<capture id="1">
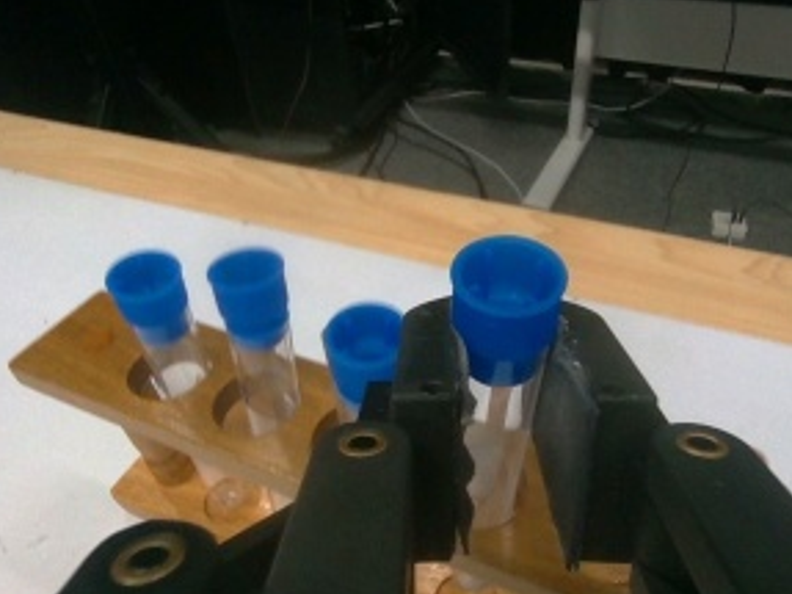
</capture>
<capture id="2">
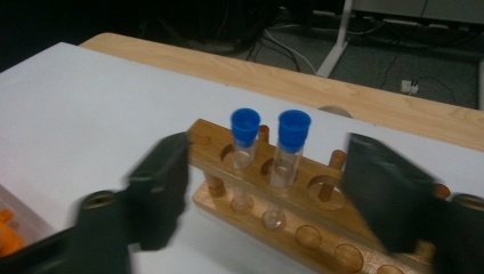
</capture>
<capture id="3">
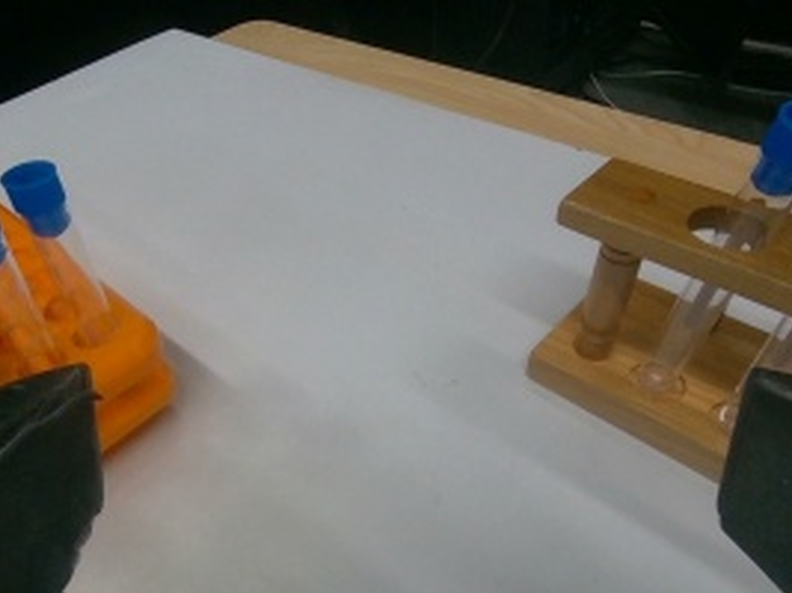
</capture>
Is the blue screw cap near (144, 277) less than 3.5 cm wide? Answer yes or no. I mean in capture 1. yes
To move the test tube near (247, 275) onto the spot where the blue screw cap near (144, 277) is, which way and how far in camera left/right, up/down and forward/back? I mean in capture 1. 2.6 cm to the left, 0.0 cm down, 0.5 cm forward
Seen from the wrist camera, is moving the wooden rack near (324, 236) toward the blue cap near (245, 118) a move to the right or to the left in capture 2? left
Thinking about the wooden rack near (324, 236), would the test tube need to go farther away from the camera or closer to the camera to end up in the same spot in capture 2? farther
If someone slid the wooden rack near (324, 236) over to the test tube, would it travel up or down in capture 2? up
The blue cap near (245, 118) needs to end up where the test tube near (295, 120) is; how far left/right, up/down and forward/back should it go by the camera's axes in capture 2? 2.5 cm to the right, 0.2 cm down, 0.8 cm back
